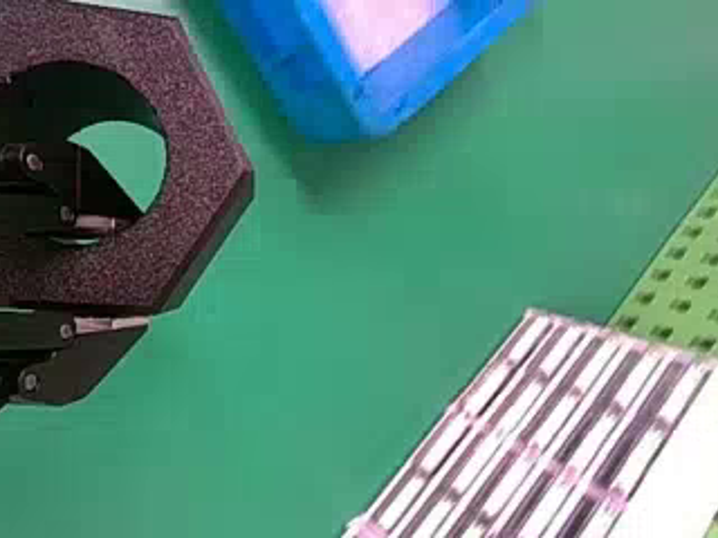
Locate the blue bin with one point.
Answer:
(360, 119)

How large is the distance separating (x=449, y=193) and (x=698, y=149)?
52.6cm

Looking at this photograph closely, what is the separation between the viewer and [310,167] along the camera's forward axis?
0.435m

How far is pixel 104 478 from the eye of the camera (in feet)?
1.259

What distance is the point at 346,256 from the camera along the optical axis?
470 millimetres

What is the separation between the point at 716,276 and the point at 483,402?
1.356 ft

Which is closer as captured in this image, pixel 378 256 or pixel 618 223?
pixel 378 256

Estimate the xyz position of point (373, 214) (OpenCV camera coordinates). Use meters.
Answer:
(0.014, -0.054, 0.478)

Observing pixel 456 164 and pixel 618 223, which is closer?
pixel 456 164

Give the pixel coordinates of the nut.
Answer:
(207, 144)

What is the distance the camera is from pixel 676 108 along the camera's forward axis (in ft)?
2.394

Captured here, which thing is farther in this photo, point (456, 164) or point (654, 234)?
point (654, 234)

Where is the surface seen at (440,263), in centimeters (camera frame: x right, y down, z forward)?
(8.9, -0.6, 53.6)

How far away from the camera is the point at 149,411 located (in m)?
0.394

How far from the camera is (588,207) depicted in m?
0.659

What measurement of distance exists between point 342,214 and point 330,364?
149mm

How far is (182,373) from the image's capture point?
0.404 metres

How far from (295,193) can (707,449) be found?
0.455 metres

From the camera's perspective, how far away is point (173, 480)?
416 mm
